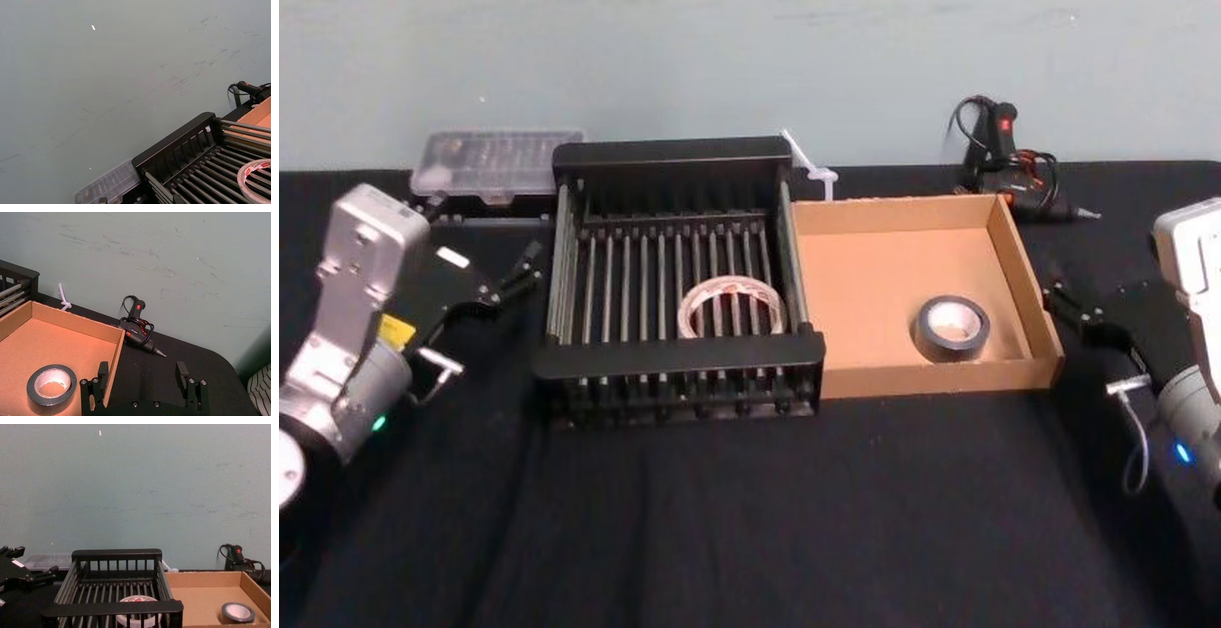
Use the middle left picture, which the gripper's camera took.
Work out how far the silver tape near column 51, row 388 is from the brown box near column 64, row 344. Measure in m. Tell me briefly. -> It's about 0.093 metres.
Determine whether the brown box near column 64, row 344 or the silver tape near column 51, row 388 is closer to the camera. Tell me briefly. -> The nearer one is the silver tape.
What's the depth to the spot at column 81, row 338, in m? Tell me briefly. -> Estimated at 0.337 metres.
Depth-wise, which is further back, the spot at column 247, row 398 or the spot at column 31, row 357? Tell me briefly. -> The spot at column 247, row 398 is further.
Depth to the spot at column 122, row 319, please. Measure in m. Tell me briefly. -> The camera is 0.369 metres from the spot at column 122, row 319.
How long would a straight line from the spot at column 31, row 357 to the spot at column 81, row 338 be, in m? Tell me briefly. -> Around 0.094 metres.
